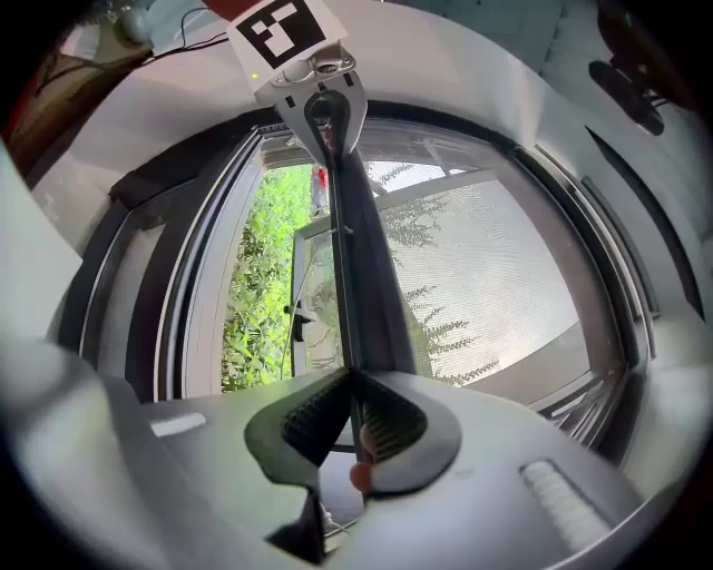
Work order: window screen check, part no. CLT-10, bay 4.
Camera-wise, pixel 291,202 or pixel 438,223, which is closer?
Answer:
Pixel 438,223.
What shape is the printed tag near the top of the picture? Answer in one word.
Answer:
Square
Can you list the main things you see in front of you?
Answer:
I see a window with a dark frame and a screen, green leaves outside, gripper jaws and a black-and-white printed tag.
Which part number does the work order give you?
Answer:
Part no. CLT-10
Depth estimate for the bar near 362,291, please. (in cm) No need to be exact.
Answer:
12 cm.
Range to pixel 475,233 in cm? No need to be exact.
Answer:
41 cm.
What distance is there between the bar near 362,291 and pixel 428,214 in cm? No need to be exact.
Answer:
47 cm.
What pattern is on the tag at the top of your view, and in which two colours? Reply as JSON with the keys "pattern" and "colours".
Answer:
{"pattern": "blocky square marker", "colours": ["black", "white"]}
